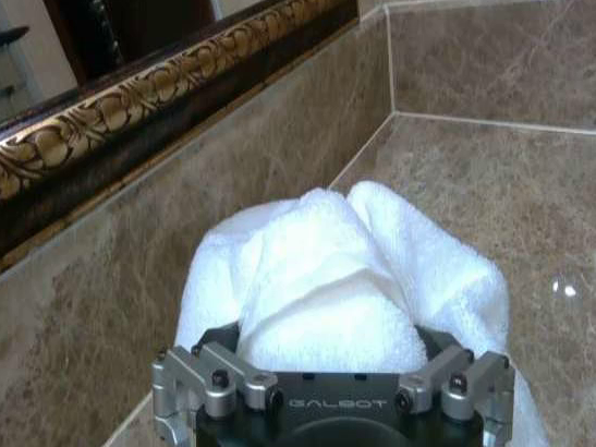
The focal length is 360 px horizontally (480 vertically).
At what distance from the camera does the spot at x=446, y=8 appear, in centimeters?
approx. 44.0 centimeters

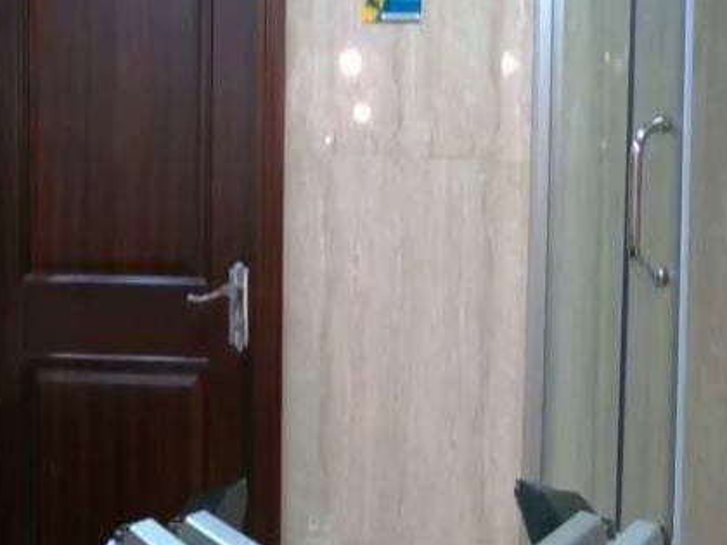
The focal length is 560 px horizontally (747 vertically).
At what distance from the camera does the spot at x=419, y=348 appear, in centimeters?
approx. 116.3 centimeters

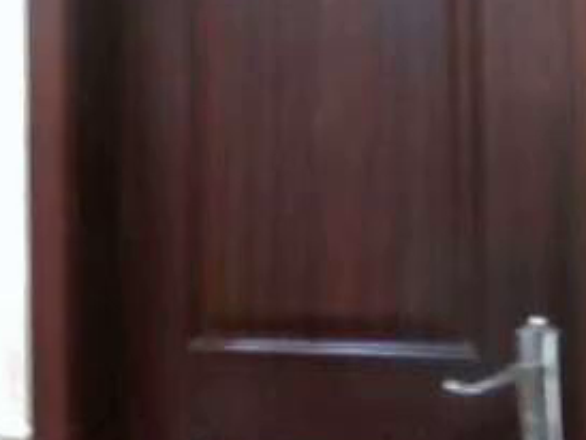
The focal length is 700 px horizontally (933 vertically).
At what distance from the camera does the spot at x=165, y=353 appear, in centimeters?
approx. 105.1 centimeters

